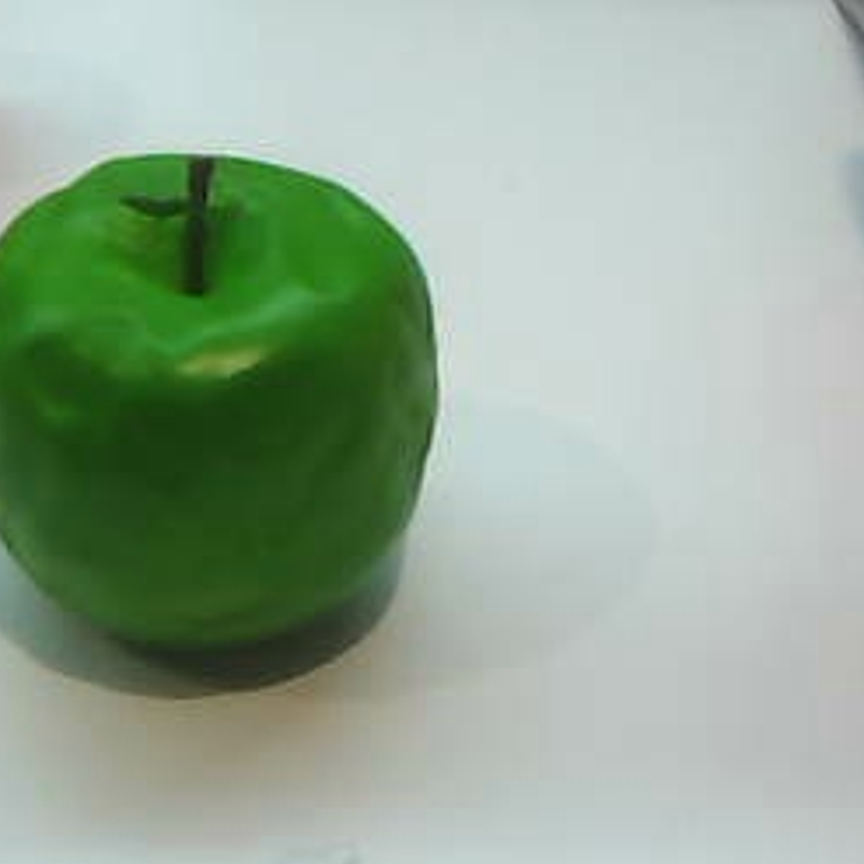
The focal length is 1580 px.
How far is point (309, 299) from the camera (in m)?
0.24
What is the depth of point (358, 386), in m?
0.24
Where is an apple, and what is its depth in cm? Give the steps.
Pixel: (194, 355)
Endpoints: (192, 159), (192, 648)
Span in the image = 648 − 159 = 489 px
True span ≈ 7.7 cm
Depth = focal length × true span / span in the image = 1580 × 7.7 / 489 = 24.9 cm
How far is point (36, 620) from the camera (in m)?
0.28
